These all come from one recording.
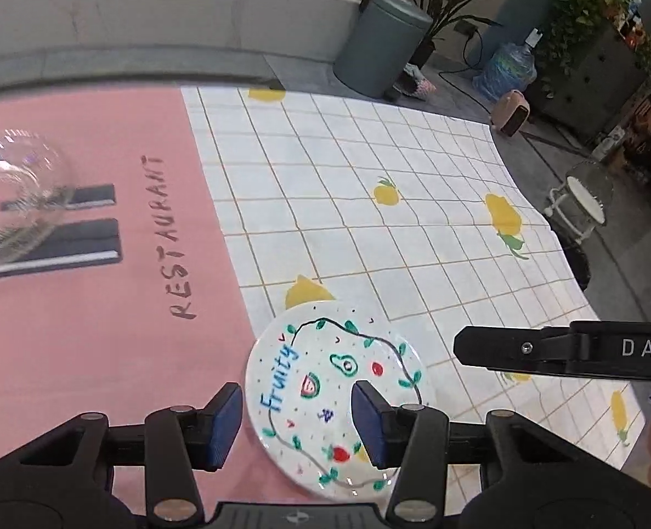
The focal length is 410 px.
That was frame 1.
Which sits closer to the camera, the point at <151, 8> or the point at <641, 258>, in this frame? the point at <151, 8>
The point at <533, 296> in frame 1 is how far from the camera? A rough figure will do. 0.47 m
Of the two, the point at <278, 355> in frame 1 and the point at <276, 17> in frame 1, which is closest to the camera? the point at <278, 355> in frame 1
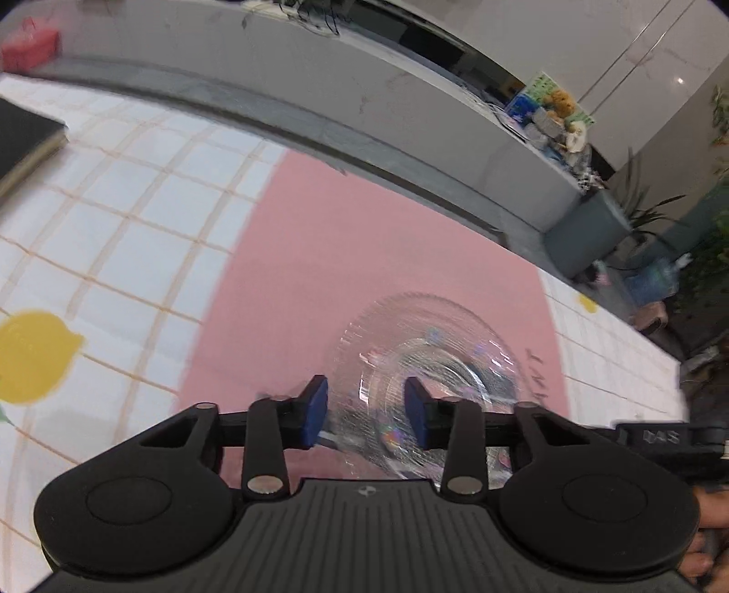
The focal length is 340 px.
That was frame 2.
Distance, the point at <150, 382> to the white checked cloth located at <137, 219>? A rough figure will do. 0.10 m
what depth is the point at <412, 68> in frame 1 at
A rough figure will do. 1.61 m
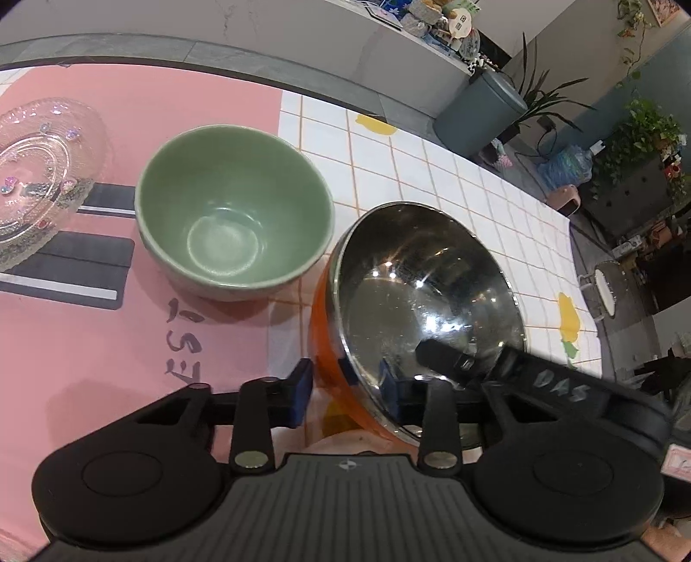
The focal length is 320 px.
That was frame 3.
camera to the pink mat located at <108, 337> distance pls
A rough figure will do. 0.14 m
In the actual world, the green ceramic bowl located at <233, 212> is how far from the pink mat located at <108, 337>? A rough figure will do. 0.11 m
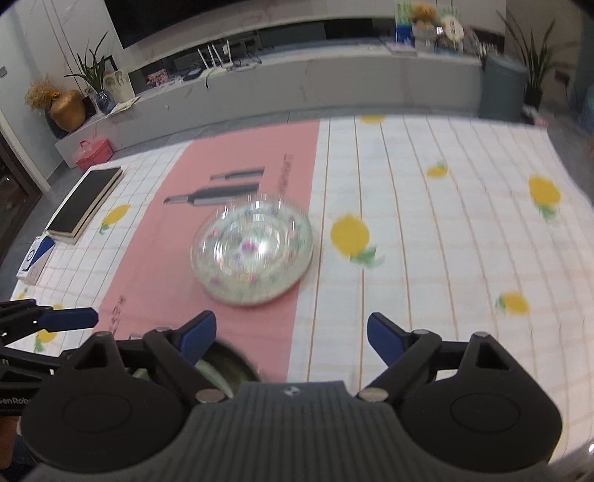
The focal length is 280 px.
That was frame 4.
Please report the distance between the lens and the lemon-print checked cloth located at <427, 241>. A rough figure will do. 0.31 m
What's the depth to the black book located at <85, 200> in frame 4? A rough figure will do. 0.50 m
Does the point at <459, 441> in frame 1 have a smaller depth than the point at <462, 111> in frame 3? yes
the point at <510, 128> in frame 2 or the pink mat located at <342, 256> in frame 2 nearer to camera the pink mat located at <342, 256> in frame 2
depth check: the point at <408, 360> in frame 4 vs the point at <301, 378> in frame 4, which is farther the point at <301, 378> in frame 4
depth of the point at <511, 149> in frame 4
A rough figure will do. 0.39 m
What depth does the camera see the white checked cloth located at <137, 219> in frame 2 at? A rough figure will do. 0.17 m
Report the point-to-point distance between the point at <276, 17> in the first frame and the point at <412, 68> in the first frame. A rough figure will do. 0.63 m
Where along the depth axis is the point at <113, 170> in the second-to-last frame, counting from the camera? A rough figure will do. 0.17 m
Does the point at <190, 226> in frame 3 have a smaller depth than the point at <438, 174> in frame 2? yes
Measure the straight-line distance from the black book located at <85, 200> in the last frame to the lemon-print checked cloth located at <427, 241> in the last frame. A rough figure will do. 0.67 m
